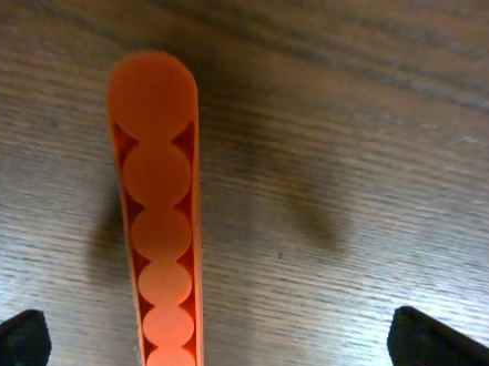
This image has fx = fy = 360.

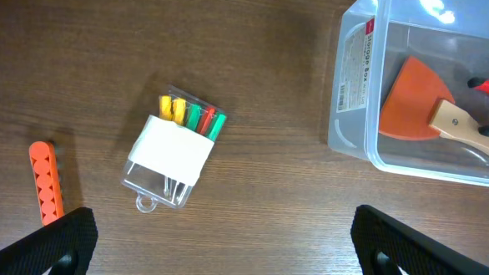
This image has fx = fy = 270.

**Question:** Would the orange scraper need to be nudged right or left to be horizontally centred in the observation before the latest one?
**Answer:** right

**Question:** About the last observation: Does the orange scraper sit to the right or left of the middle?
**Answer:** right

